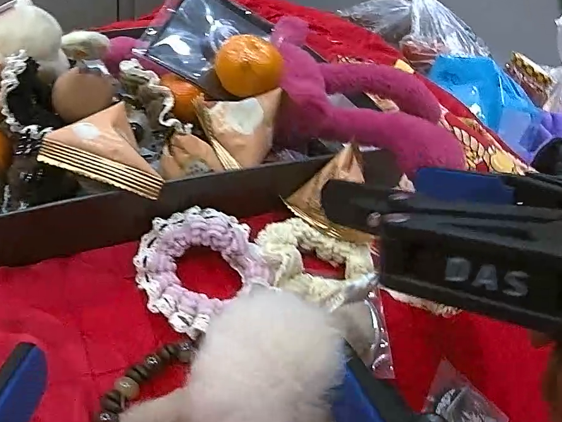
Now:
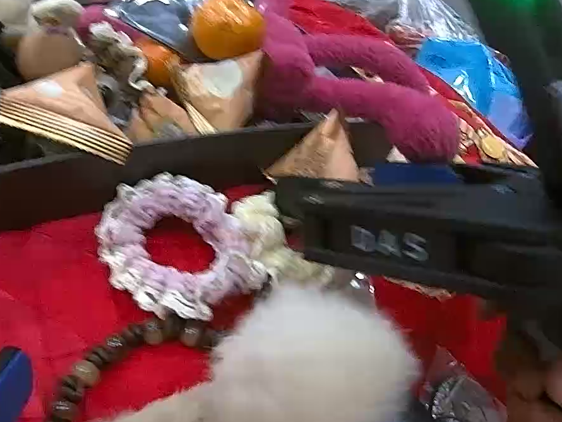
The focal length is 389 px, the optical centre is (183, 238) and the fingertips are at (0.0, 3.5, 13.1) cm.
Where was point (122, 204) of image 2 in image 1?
[156, 235]
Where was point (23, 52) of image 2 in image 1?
[58, 91]
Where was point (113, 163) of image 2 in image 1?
[147, 199]
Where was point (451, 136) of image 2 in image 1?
[455, 163]
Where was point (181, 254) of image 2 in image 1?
[210, 281]
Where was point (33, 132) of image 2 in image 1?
[73, 171]
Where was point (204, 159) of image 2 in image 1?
[230, 192]
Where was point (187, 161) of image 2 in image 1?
[214, 195]
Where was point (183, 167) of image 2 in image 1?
[210, 201]
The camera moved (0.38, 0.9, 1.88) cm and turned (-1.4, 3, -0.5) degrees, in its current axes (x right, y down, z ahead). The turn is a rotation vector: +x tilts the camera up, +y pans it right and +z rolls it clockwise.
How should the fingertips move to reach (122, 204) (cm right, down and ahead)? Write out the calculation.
In image 1: (156, 235)
Lens distortion: small
Corrected for the turn = (156, 235) rotated by (1.4, -3, 0.5) degrees = (135, 225)
Shift in y = 225 - 204 = 21 px
Pixels from centre = 225 - 238 = -13 px
Depth = (focal length * move down - pixels from centre * move ahead) / shift = (389 * 0.9 - (-13) * 1.88) / 21 = (350.1 - (-24.44)) / 21 = 374.54 / 21 = 17.8 cm
Right of the camera = (x - centre x) * depth / focal length = (122 - 183) * 17.8 / 389 = -2.8 cm
Down from the camera = (y - centre y) * depth / focal length = (204 - 238) * 17.8 / 389 = -1.6 cm
Offset = (right, down, depth) - fingertips = (-2.8, -1.6, 17.8) - (0.0, 3.5, 13.1) = (-2.8, -5.1, 4.7) cm
Between the fingers? no
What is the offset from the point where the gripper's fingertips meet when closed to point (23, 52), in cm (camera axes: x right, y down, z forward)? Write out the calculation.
In image 1: (58, 91)
Lens distortion: too large to triangulate
Depth by eye: about 16.6 cm
Right of the camera: about -8.0 cm
Down from the camera: about -9.2 cm
Offset = (right, down, depth) - fingertips = (-8.0, -9.2, 16.6) - (0.0, 3.5, 13.1) = (-8.0, -12.7, 3.5) cm
Between the fingers? no
